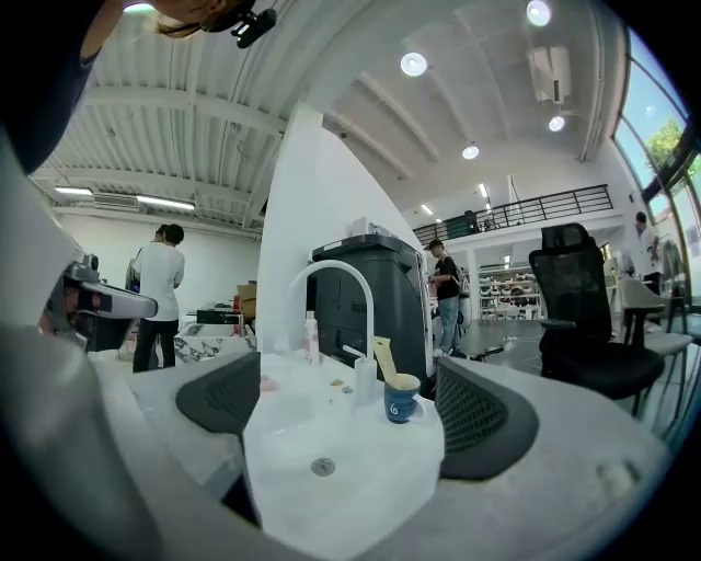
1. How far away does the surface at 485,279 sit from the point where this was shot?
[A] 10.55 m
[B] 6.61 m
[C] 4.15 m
C
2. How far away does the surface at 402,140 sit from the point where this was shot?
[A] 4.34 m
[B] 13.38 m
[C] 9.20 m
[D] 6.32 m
A
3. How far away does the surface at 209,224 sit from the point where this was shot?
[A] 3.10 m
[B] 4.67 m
A
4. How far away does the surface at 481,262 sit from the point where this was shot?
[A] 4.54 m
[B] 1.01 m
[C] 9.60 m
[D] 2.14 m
A
